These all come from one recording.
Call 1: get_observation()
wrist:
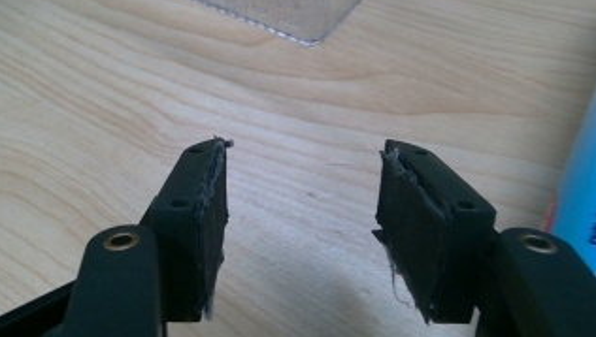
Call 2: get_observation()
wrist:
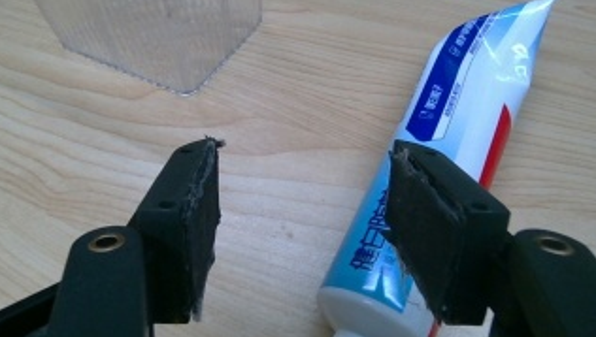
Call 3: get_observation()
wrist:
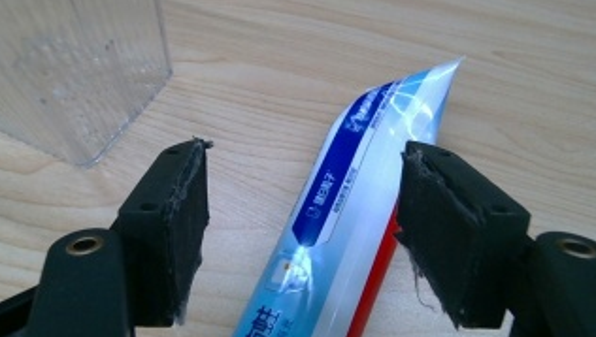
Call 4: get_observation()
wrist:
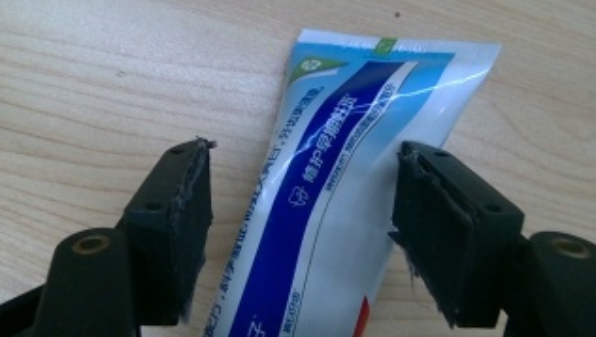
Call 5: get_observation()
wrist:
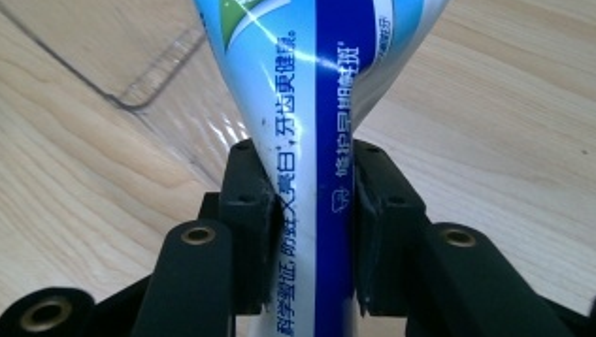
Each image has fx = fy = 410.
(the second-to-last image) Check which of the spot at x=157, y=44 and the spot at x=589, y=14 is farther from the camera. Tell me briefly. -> The spot at x=589, y=14 is the farther one.
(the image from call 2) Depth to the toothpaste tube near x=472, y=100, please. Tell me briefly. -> The camera is 6.4 inches from the toothpaste tube near x=472, y=100.
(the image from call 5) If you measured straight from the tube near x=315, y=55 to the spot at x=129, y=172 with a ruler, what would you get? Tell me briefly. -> Best guess: 7.5 inches.
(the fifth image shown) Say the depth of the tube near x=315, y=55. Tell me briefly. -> It's roughly 3.0 inches from the lens.
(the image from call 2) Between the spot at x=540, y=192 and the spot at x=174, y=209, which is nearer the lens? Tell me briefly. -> Pretty sure it's the spot at x=174, y=209.
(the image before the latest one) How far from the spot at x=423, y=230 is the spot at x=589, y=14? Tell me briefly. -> It comes to 5.2 inches.
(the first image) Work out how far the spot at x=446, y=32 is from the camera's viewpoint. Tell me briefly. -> 7.7 inches from the camera.
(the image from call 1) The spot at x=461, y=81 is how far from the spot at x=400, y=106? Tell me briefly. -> Approximately 1.2 inches.
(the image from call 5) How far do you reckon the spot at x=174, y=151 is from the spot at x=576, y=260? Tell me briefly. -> Looks like 8.4 inches.
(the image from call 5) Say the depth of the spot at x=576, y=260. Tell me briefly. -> That's 7.8 inches.
